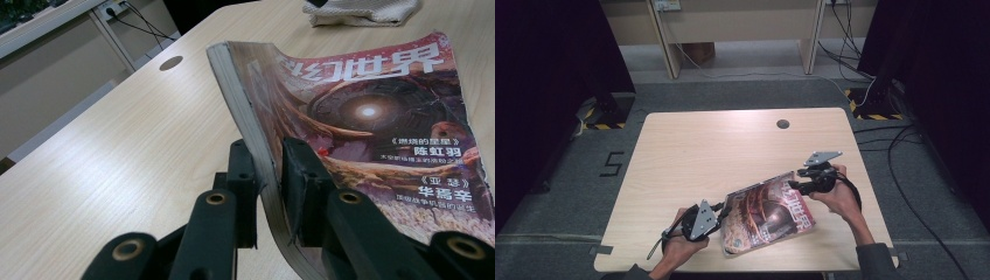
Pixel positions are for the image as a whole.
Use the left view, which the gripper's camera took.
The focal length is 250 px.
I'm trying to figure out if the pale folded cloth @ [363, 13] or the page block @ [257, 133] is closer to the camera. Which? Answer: Going with the page block.
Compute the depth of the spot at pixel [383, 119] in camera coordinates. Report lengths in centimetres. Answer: It's roughly 20.5 cm from the lens.
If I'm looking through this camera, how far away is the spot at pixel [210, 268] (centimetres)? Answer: The depth is 4.8 cm.
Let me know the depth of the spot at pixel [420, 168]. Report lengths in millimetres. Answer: 166 mm.
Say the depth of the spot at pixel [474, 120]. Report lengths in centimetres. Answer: Maybe 18.4 cm.
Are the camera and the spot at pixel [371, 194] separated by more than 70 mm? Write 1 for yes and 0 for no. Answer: 1
